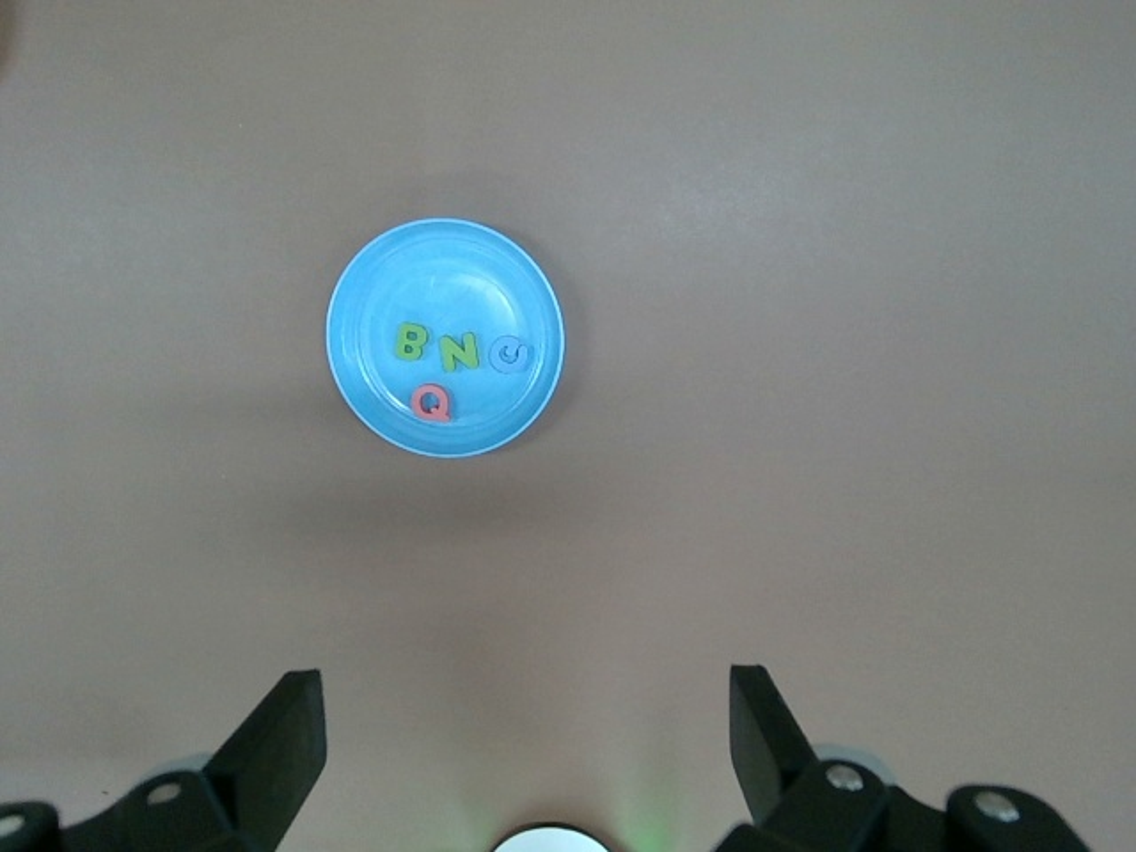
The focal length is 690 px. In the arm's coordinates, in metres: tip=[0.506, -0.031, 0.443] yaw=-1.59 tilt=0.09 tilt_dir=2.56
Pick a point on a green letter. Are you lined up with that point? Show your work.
Green letter: pixel (455, 354)
Where the gripper would land: (580, 397)
Gap right in the image ≈ -0.106 m
Gap up in the image ≈ 0.040 m
Image right, in the arm's axes = (cos(yaw), sin(yaw)) = (cos(-1.59), sin(-1.59)) = (-0.019, -1.000)
Image up, in the arm's axes = (-sin(yaw), cos(yaw)) = (1.000, -0.019)
Move = gap right * image right + gap up * image up = -0.106 * (-0.019, -1.000) + 0.040 * (1.000, -0.019) = (0.042, 0.105) m
Target = tip + move = (0.506, -0.031) + (0.042, 0.105) = (0.548, 0.074) m
Distance to move = sqrt(0.042^2 + 0.105^2) = 0.113 m
Lined up (within 0.02 m)? 0.113 >= 0.02, so no
